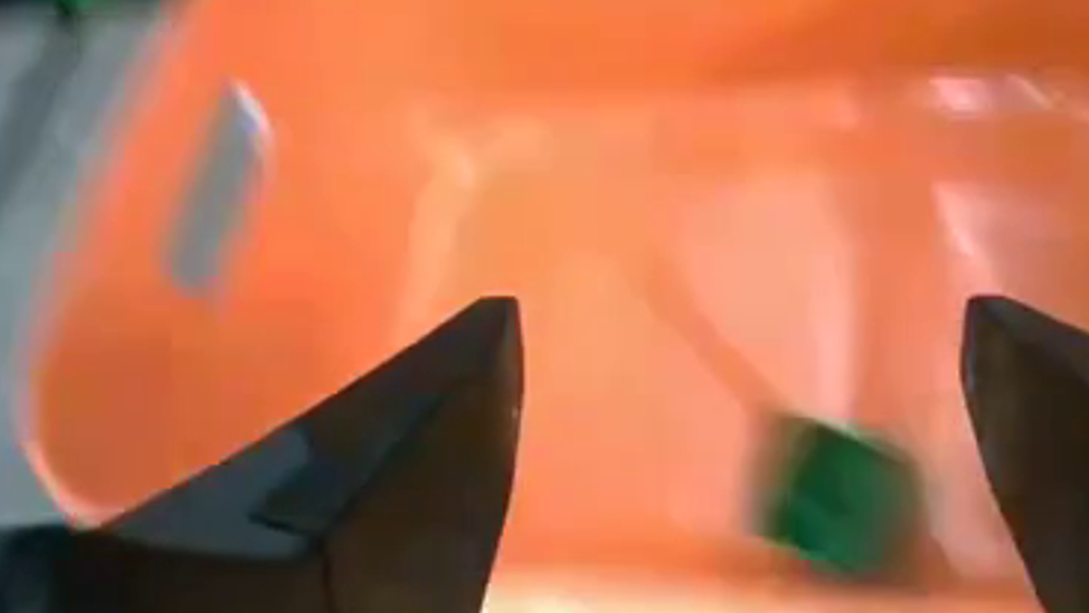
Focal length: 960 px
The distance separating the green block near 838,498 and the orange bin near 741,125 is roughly 12.5 cm.
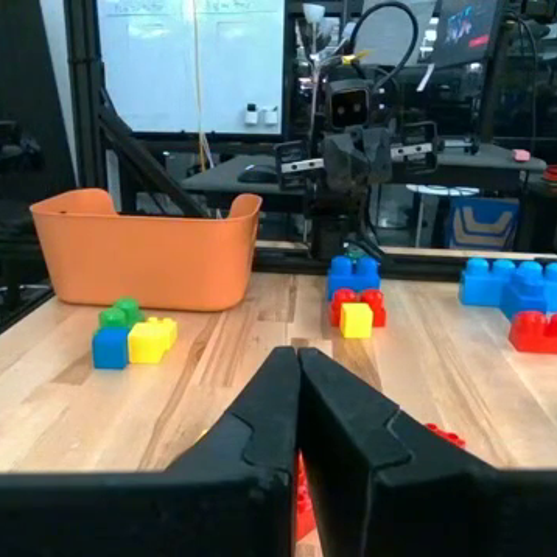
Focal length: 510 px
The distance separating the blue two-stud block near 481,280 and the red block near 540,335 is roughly 13.7 cm.
